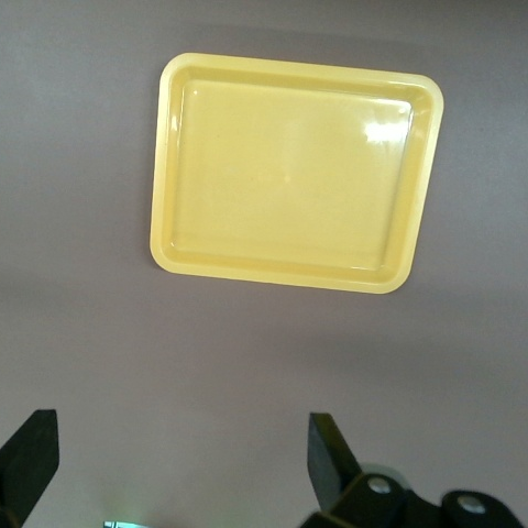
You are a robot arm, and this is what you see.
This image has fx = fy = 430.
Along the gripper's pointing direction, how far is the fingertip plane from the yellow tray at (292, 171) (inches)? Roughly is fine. I'd say 16in.
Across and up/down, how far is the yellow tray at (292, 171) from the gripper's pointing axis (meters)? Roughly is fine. Move the gripper 0.11m right and 0.14m up.
